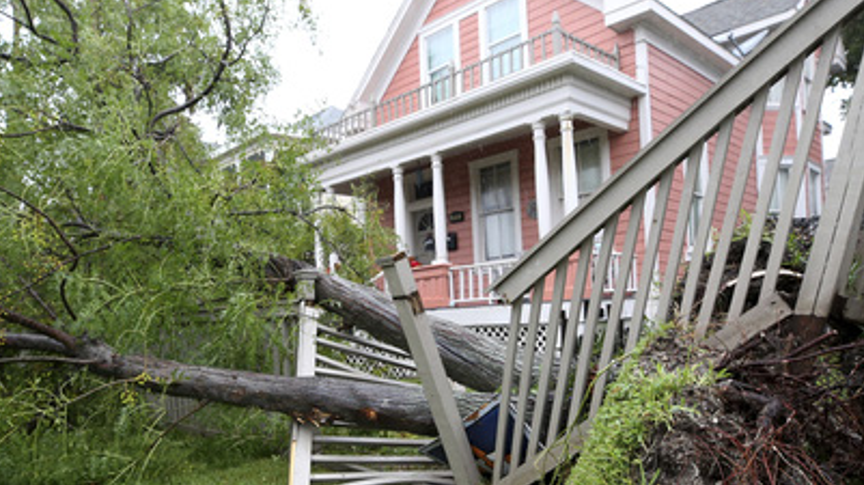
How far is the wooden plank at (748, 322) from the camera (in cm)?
189.7
